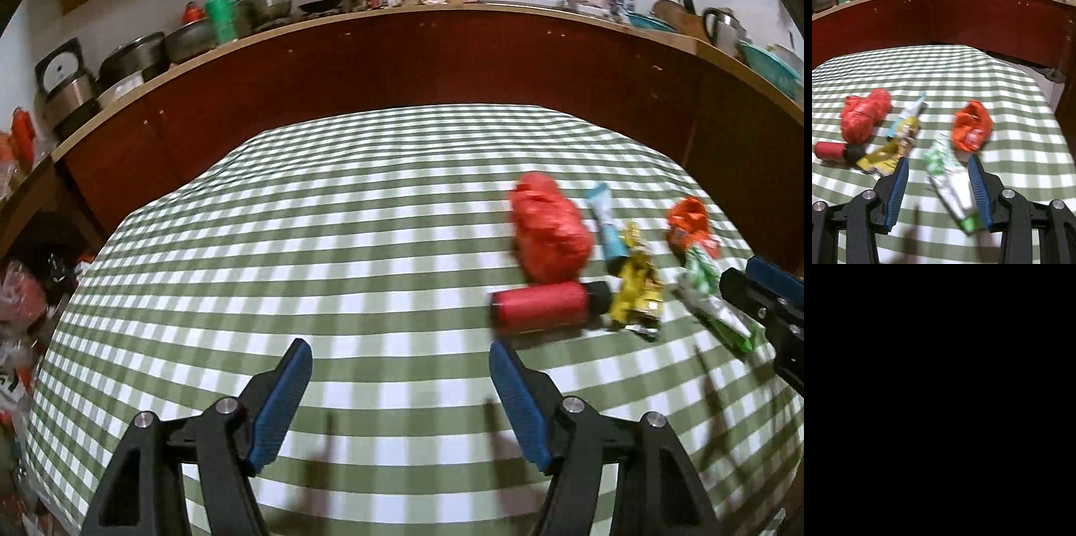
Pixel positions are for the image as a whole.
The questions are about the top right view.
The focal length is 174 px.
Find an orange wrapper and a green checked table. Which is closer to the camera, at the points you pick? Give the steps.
Orange wrapper: at (971, 129), depth ≈ 16.9 cm
Green checked table: at (1006, 85), depth ≈ 26.4 cm
Depths: 16.9 < 26.4
Closer to the camera: orange wrapper
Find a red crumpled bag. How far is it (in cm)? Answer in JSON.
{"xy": [863, 115], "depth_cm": 19.2}
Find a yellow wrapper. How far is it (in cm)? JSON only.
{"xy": [896, 149], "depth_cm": 17.6}
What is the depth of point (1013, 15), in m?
1.273
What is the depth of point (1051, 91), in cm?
120.9
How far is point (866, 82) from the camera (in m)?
0.322
